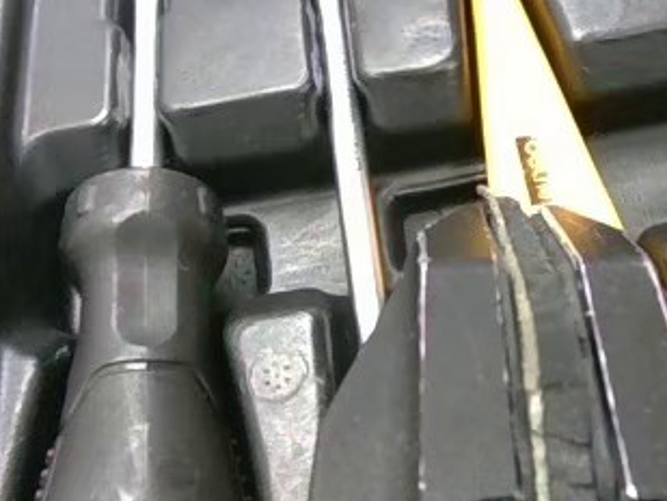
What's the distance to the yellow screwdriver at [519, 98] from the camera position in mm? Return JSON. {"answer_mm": 105}
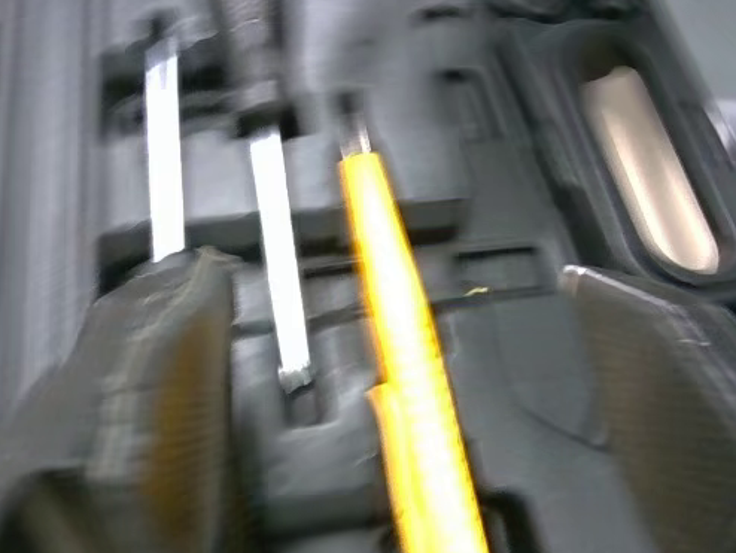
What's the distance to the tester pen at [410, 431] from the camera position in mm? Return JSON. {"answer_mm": 121}
